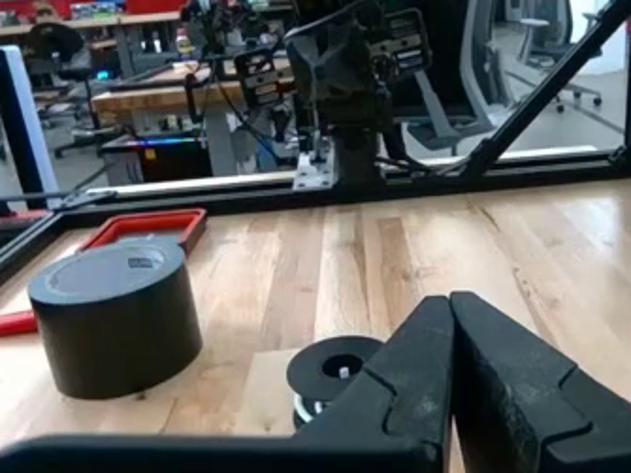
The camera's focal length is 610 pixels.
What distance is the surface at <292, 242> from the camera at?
67.9 centimeters
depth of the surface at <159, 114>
234.9 centimeters
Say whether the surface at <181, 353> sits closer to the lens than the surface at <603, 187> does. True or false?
true
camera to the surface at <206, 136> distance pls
245.8 centimeters
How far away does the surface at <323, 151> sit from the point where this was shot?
86.7 centimeters
